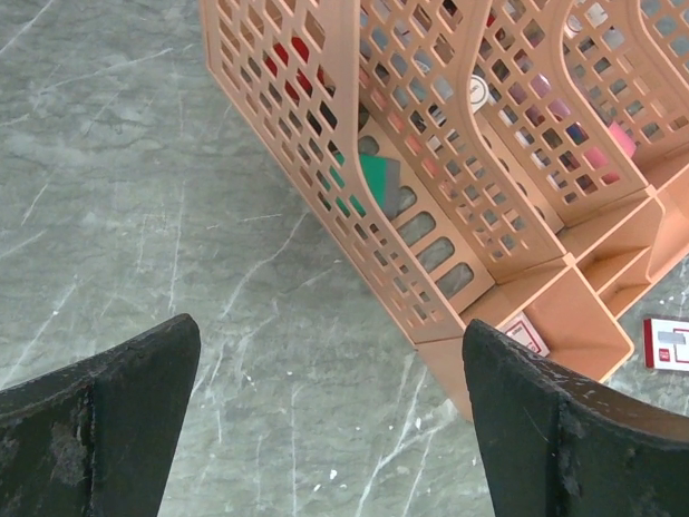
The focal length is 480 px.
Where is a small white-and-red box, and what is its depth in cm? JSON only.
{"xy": [686, 348], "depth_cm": 37.8}
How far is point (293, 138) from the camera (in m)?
0.30
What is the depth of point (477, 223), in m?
0.34
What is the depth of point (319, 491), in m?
0.31
